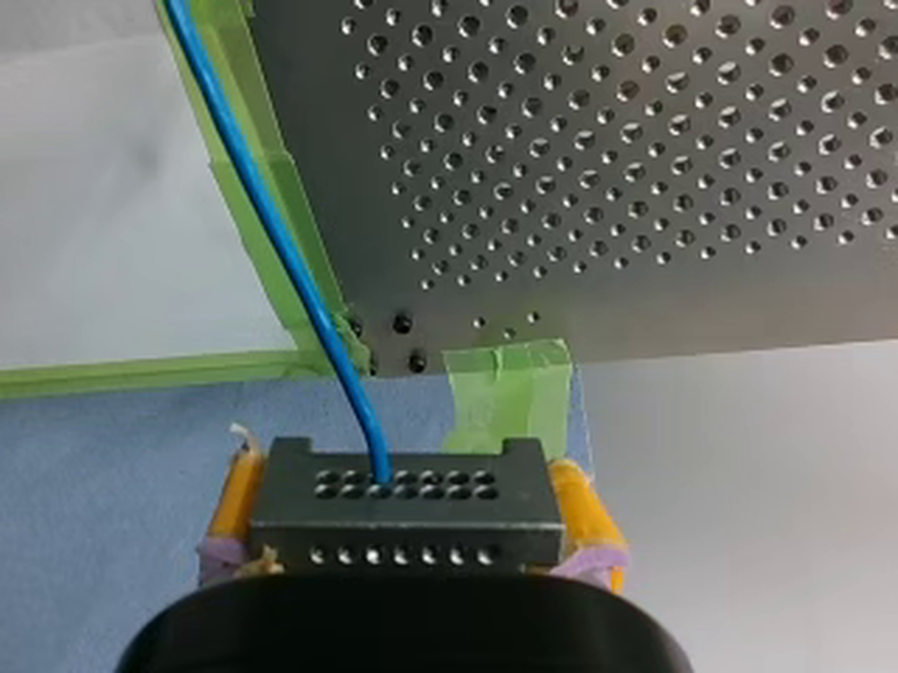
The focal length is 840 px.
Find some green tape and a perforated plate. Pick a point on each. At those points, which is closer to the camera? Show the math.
Green tape: at (509, 379), depth ≈ 48.9 cm
Perforated plate: at (644, 178), depth ≈ 38.8 cm
Comparison: 38.8 < 48.9
Closer to the camera: perforated plate
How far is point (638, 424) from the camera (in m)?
0.680
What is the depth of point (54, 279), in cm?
50.5
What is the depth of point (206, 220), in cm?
44.8
